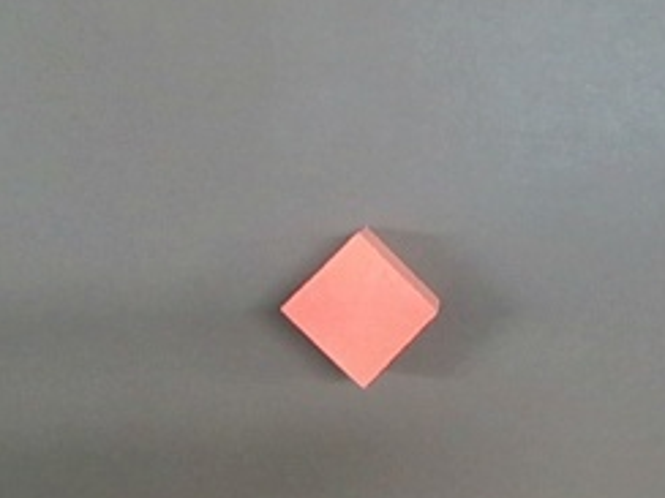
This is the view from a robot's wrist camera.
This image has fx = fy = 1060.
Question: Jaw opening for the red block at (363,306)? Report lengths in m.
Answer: 0.063 m

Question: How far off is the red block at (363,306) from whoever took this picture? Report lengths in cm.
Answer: 57.5 cm

